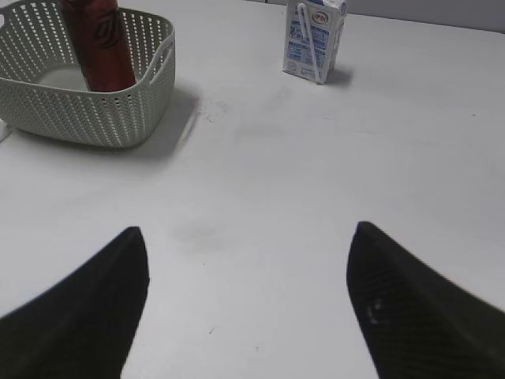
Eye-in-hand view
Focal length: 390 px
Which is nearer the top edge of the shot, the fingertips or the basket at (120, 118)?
The basket at (120, 118).

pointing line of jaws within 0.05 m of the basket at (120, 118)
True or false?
False.

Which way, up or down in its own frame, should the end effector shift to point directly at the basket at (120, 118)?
Down.

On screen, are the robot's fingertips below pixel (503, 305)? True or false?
False.

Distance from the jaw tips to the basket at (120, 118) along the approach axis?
About 27 cm.

